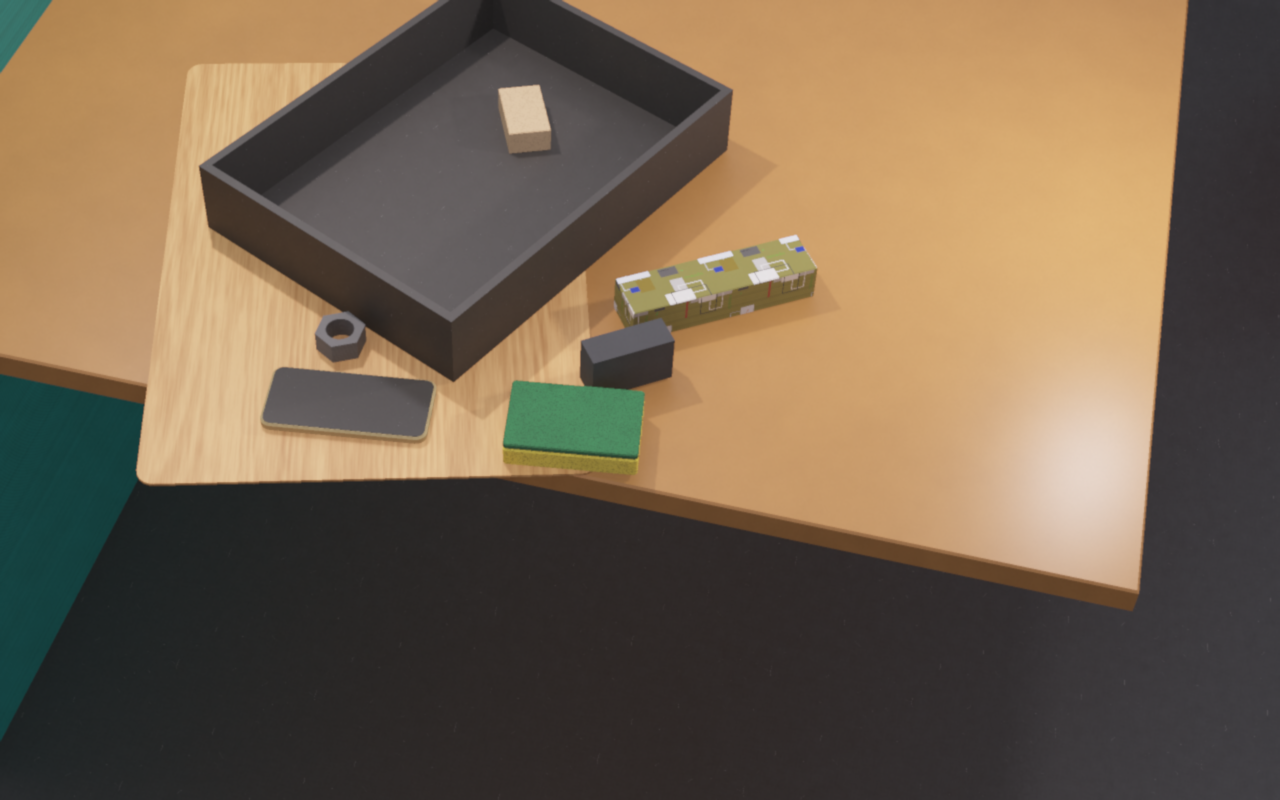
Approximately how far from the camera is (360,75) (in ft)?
6.304

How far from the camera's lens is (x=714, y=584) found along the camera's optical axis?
2520 millimetres

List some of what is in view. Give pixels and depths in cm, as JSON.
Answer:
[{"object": "phone", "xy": [349, 405], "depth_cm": 171.1}, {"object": "block", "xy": [628, 356], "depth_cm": 171.5}]

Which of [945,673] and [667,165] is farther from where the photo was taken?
[945,673]

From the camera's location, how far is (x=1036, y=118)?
2.019 meters

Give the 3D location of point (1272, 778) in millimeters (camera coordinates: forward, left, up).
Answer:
(2367, -740, -443)

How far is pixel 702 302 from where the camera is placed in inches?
70.28

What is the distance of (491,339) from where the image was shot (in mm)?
1761

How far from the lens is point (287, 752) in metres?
2.333

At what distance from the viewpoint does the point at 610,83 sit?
2002mm

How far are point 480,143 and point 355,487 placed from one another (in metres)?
0.772

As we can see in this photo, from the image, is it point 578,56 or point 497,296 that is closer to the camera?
point 497,296

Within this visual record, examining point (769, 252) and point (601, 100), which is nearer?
point (769, 252)

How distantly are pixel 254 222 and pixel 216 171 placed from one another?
0.057 meters

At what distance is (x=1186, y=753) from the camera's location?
2385 mm

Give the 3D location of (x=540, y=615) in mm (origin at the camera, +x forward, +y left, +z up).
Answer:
(2477, 122, -264)

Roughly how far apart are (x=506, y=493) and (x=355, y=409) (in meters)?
0.905

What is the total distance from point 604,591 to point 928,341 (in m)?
0.815
